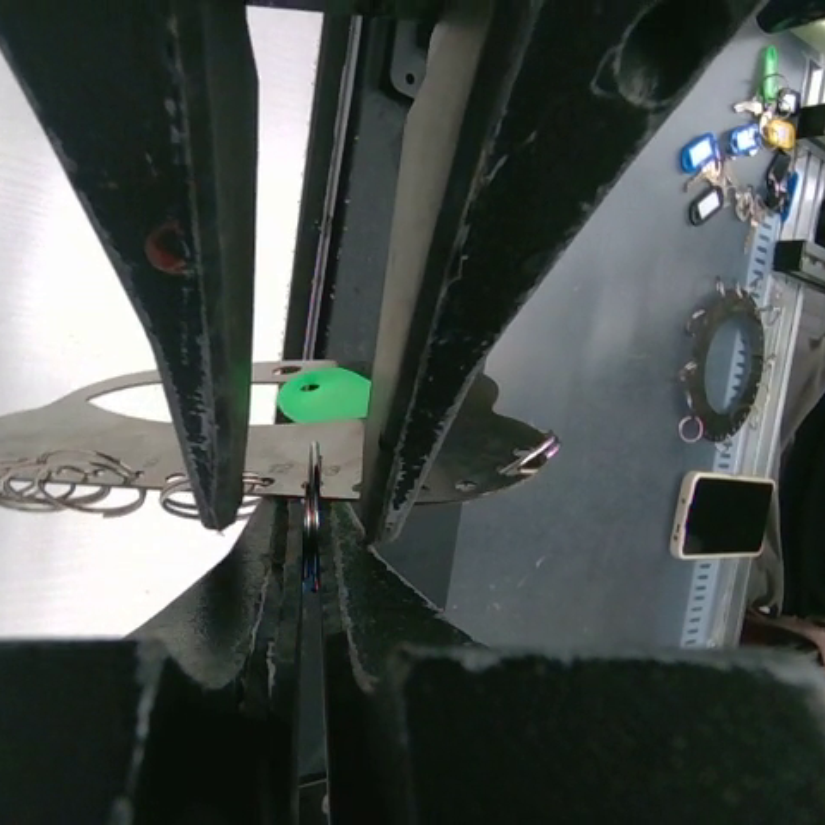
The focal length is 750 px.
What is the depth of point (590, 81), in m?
0.061
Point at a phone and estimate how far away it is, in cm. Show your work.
Position in the image: (722, 506)
Endpoints: (718, 557), (727, 475)
Size in the image = √((727 - 718)² + (557 - 475)²) = 82 px
True size ≈ 7.9 cm
Depth = focal length · true size / size in the image = 750 · 7.9 / 82 = 72.3 cm
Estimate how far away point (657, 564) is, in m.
0.663
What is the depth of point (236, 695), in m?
0.043
